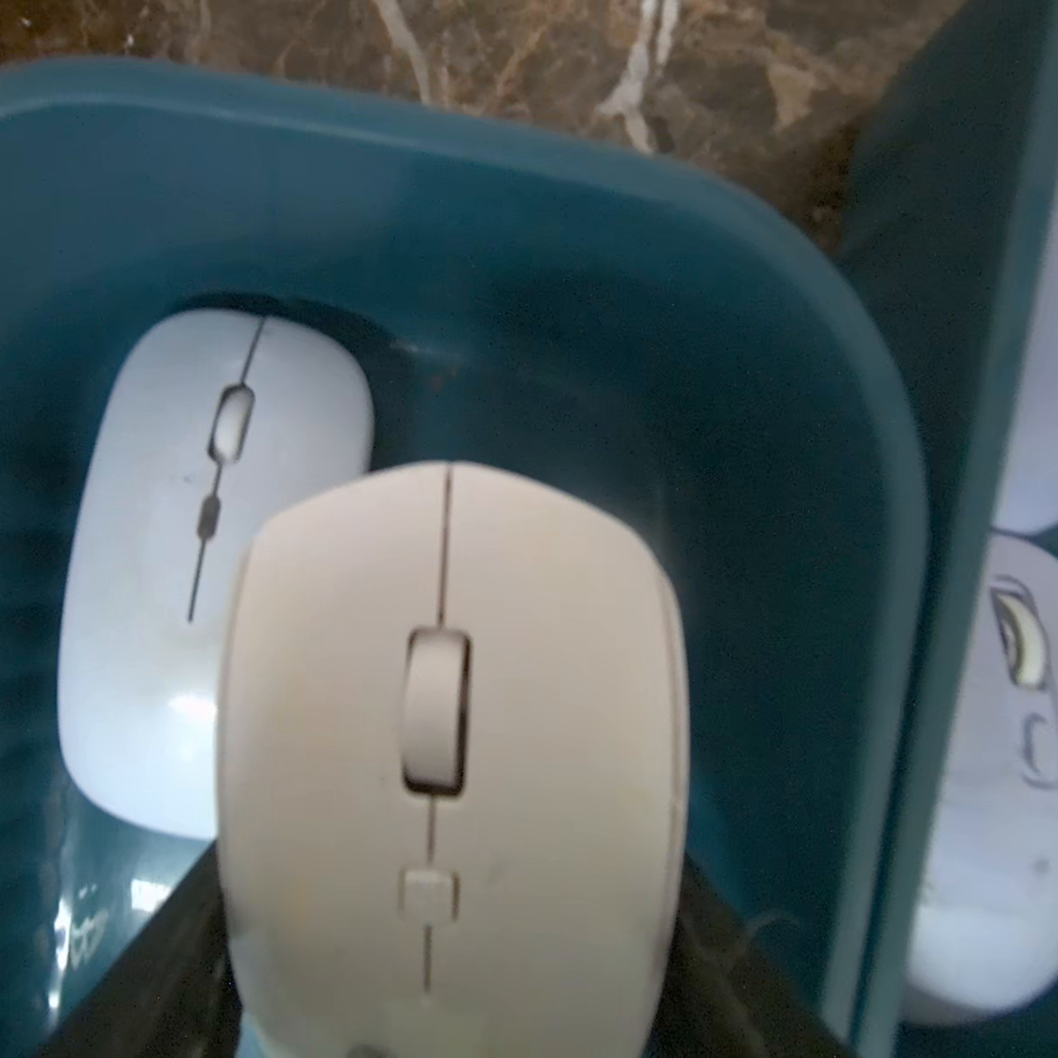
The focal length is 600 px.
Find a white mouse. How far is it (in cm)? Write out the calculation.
Location: (456, 721)
Edge pixels: (220, 760), (687, 760)
Span in pixels = 687 - 220 = 467 px
Real span ≈ 5.4 cm
Depth = focal length · real span / span in pixels = 600 · 5.4 / 467 = 6.9 cm
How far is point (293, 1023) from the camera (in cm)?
7.3
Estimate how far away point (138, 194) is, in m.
0.091
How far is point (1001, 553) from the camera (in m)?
0.128
